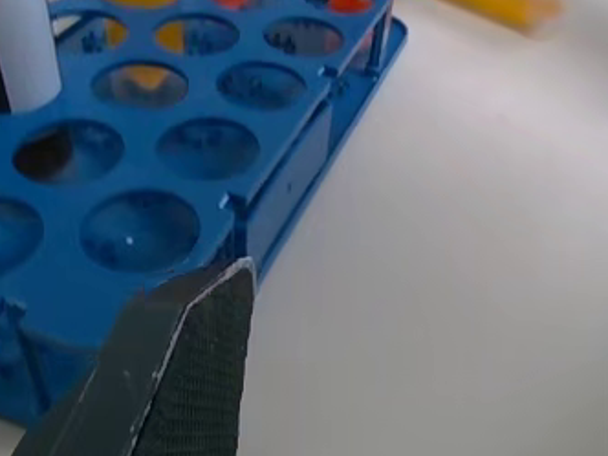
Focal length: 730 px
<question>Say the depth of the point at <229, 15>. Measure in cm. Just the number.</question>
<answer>26.2</answer>
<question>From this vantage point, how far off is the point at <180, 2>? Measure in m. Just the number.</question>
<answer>0.267</answer>
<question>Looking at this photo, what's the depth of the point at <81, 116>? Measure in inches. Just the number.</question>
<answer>8.4</answer>
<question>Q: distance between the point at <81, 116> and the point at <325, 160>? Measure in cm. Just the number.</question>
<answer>8.6</answer>
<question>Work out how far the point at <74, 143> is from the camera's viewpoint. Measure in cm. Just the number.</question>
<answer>21.3</answer>
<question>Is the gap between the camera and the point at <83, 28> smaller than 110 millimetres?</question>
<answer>nope</answer>
